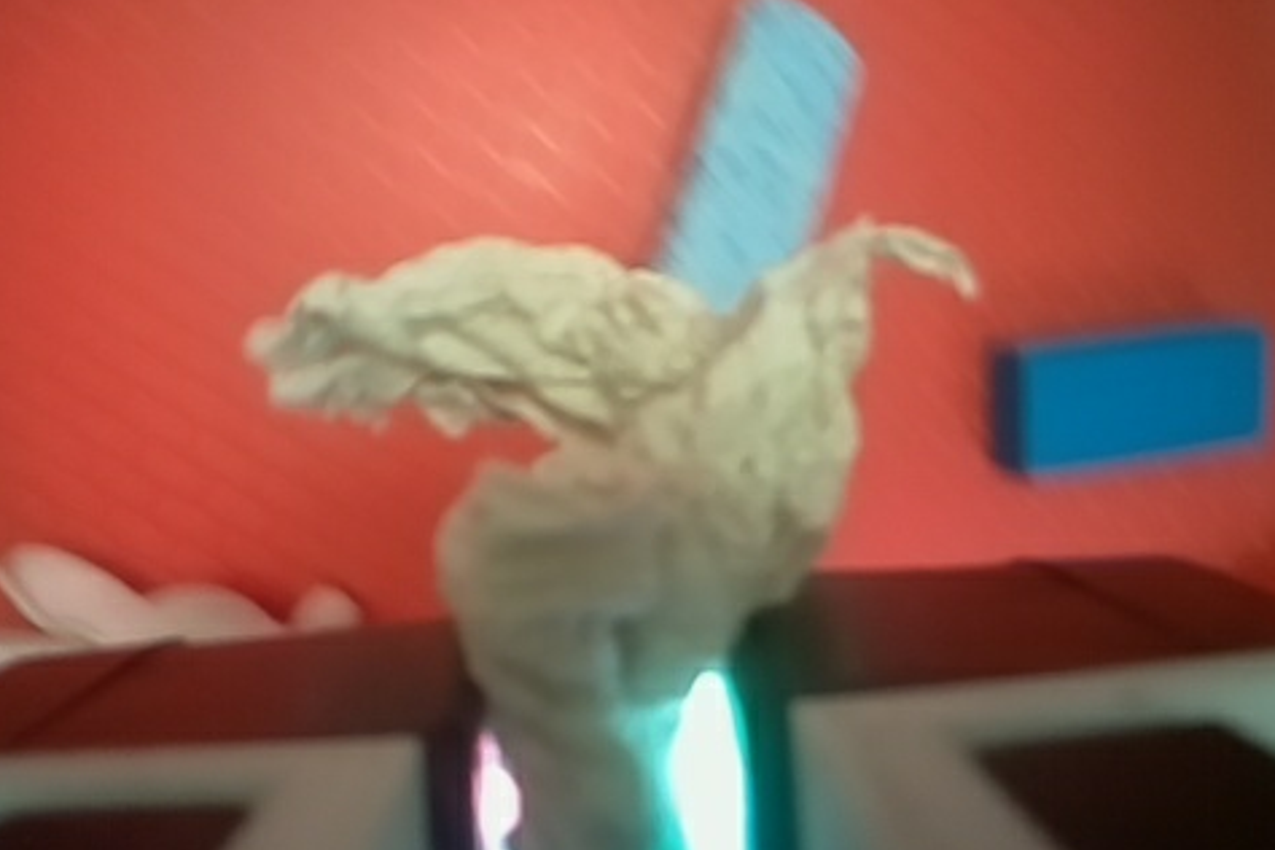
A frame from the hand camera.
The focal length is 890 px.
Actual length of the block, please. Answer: 64 mm.
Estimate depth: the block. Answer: That's 186 mm.
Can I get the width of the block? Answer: The block: about 28 mm.
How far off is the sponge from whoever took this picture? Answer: Depth: 167 mm.
